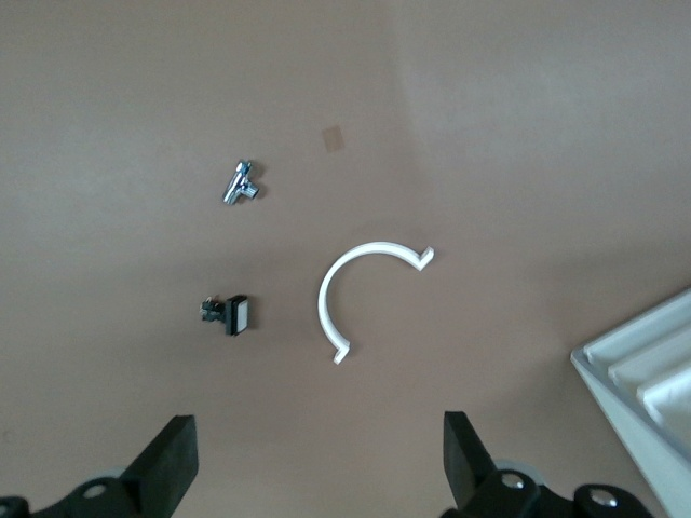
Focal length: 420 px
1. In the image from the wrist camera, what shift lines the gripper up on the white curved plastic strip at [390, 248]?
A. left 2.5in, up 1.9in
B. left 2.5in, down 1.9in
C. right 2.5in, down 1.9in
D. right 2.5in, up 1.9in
D
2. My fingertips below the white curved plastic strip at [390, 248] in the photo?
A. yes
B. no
A
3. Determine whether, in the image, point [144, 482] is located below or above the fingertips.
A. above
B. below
B
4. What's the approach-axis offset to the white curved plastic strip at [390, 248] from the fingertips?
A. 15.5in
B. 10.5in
A
